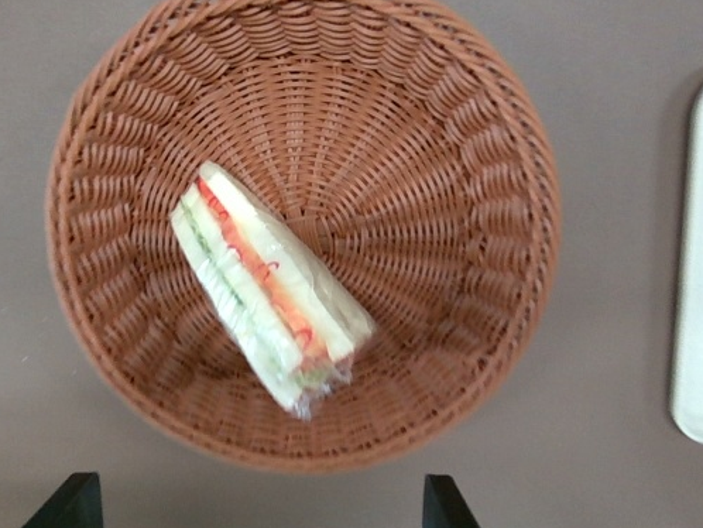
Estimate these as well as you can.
Q1. What's the distance to the basket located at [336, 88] from the camera position, in inches? No need to be exact. Leave out the unit.
A1. 13

Q2. The basket - right of the hand or not? Return a boolean.
A2. true

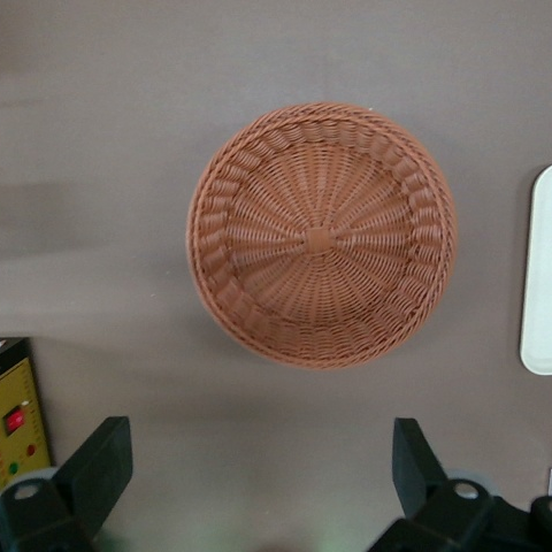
Q3. What's the distance to the basket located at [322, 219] from the camera position, in inches? No need to be exact. Leave out the unit.
A3. 20

Q4. The basket - right of the hand or not? Return a boolean.
A4. true

